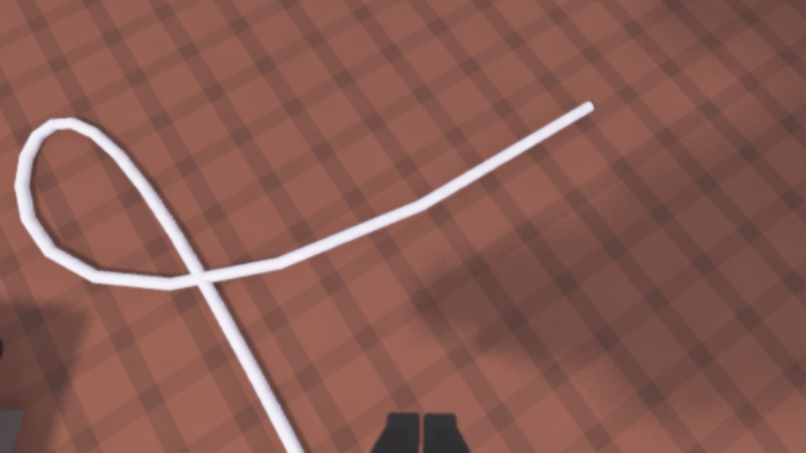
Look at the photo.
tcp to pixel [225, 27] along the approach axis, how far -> 11.8 cm forward.
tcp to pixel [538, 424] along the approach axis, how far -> 5.1 cm forward.
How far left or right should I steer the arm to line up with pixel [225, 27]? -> 8.9 cm left, more or less.
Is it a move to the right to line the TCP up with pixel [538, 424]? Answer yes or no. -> yes
